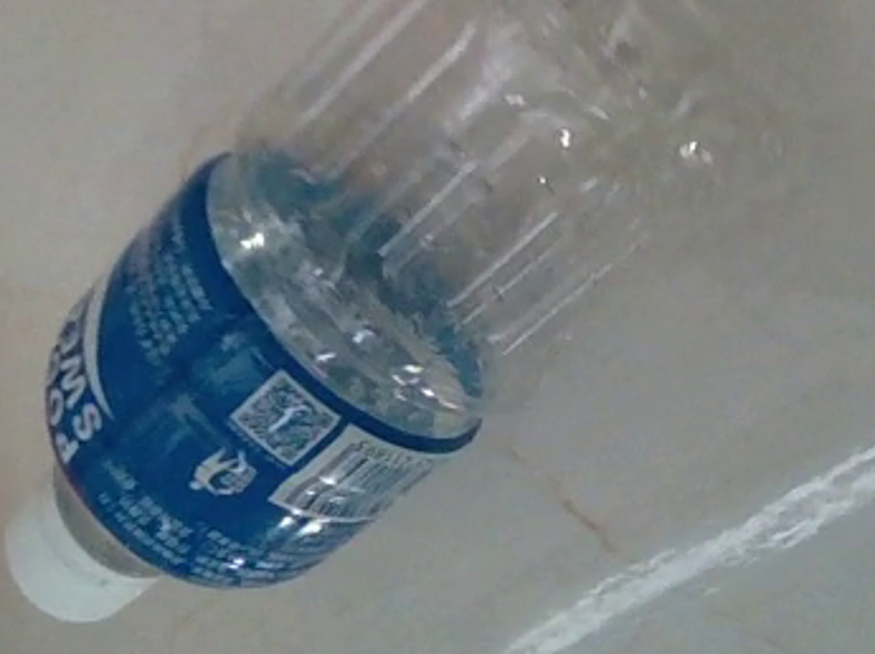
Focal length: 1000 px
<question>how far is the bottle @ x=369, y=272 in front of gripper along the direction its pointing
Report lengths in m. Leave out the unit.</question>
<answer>0.08</answer>
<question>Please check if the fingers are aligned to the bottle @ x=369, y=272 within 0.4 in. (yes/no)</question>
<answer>No</answer>
